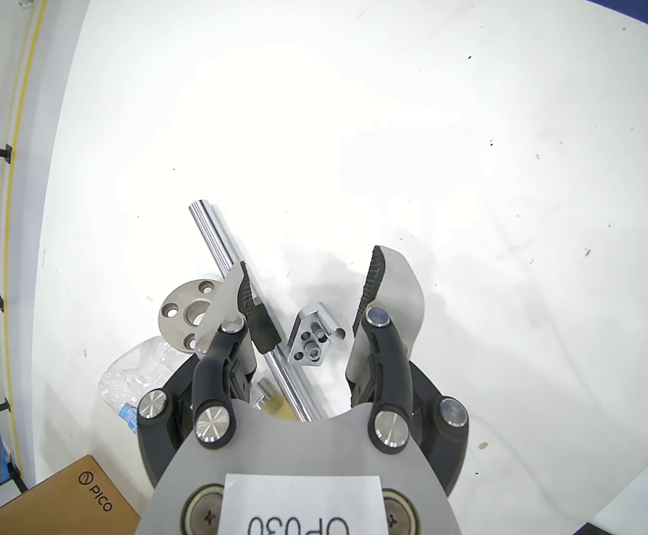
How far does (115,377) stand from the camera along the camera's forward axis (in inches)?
6.97

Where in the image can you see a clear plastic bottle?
(128,377)

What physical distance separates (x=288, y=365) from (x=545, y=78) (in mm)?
221

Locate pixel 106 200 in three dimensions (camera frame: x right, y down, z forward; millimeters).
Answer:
(-203, -64, 249)

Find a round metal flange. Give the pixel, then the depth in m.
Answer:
(183, 312), 0.174 m

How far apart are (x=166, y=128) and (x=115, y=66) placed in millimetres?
104

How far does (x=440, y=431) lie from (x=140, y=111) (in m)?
0.302

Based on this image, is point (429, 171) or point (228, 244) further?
point (228, 244)

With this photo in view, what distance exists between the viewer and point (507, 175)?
11.5cm

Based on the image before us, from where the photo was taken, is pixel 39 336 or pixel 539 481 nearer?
pixel 539 481

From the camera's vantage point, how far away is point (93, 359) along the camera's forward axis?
0.292 meters

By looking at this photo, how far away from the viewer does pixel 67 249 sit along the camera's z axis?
0.957 feet

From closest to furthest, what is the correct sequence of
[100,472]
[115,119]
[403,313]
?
[403,313], [115,119], [100,472]

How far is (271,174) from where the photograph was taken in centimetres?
16.9

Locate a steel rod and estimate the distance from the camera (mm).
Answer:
(217,243), 179 mm

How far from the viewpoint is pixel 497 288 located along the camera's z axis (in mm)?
122

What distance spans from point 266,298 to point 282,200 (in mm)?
72

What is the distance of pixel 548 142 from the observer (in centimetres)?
10.5

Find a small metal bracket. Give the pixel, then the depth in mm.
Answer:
[307, 343], 153 mm

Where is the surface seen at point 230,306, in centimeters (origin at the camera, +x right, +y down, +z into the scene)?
(-2.7, 1.6, 8.8)

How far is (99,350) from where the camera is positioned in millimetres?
284
